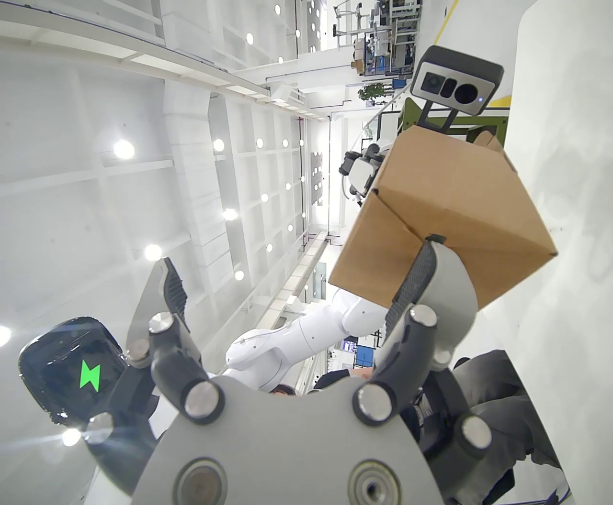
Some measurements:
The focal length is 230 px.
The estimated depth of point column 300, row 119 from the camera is 667 centimetres.
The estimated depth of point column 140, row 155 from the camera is 385 centimetres.
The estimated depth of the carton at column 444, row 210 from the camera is 10 centimetres.
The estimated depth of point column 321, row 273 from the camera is 683 centimetres.
